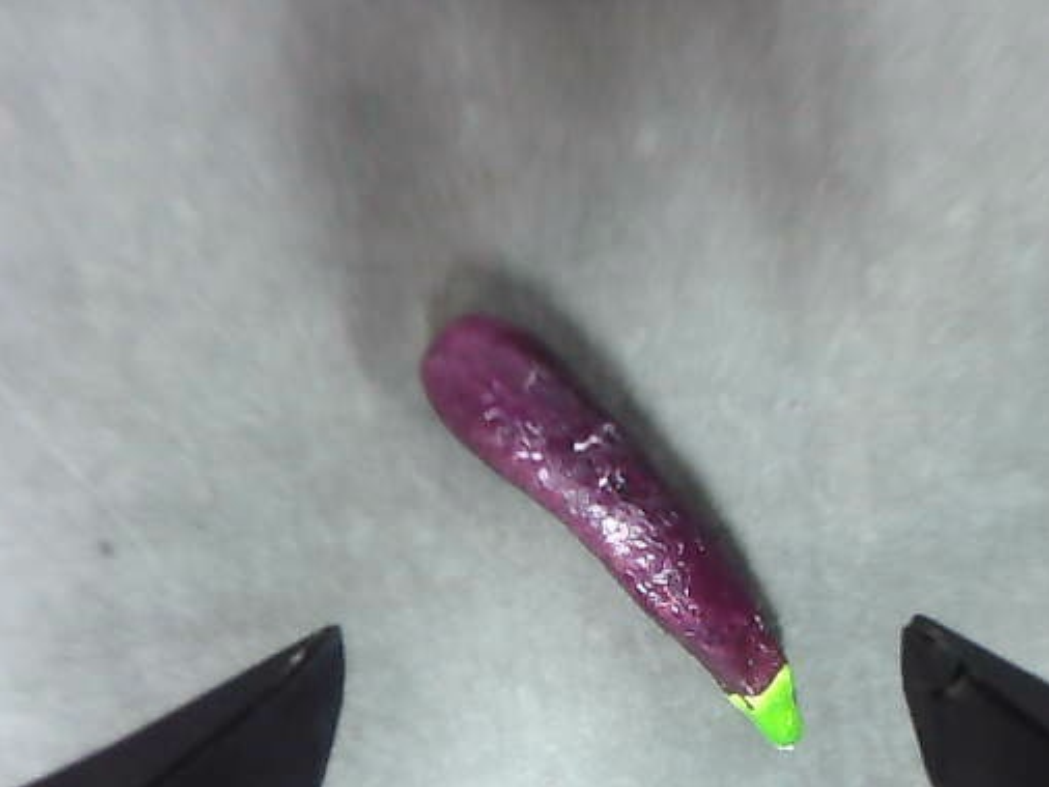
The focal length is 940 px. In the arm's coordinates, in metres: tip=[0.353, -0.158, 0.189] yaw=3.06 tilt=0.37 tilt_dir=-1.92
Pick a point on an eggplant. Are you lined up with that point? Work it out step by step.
Eggplant: pixel (602, 510)
Spot straight below the gripper: (572, 541)
Offset right in the picture ≈ 0.007 m
Offset up in the picture ≈ 0.013 m
Picture right, in the arm's axes = (cos(yaw), sin(yaw)) = (cos(3.06), sin(3.06)) = (-0.997, 0.082)
Picture up, in the arm's axes = (-sin(yaw), cos(yaw)) = (-0.082, -0.997)
Move = offset right × picture right + offset up × picture up = 0.007 × (-0.997, 0.082) + 0.013 × (-0.082, -0.997) = (-0.008, -0.012) m
Target = tip + move = (0.353, -0.158) + (-0.008, -0.012) = (0.345, -0.170) m
Length of the move = √((-0.008)² + (-0.012)²) = 0.014 m
Lined up (within 0.02 m)? 0.014 < 0.02, so yes
